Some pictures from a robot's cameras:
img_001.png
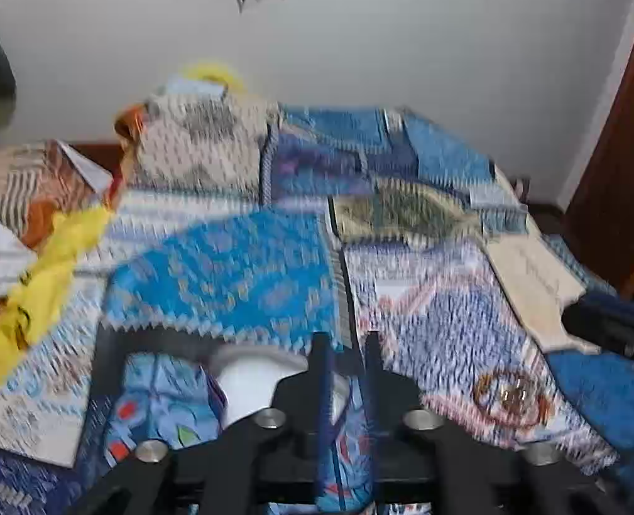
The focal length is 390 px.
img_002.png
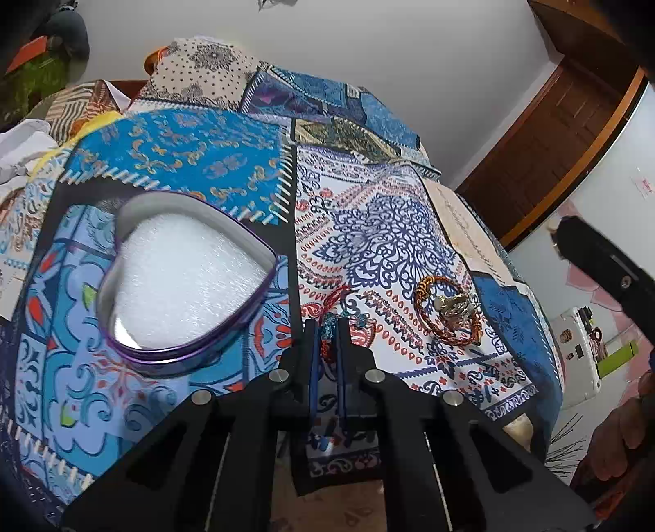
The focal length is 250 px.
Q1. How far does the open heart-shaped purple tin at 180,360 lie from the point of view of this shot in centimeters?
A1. Approx. 8.9 centimetres.

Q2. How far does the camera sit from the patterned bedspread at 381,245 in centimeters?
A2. Approx. 17.8 centimetres.

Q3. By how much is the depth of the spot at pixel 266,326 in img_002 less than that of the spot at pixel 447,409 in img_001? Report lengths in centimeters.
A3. 10.0 centimetres.

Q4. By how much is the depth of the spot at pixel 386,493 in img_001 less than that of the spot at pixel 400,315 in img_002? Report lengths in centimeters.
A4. 7.7 centimetres.

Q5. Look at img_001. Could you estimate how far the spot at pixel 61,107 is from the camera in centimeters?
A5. Approx. 124.0 centimetres.

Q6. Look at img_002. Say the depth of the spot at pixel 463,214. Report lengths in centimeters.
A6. Approx. 38.0 centimetres.

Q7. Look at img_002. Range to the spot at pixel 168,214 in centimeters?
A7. Approx. 13.4 centimetres.

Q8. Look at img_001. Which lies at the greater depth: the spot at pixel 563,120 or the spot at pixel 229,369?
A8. The spot at pixel 563,120.

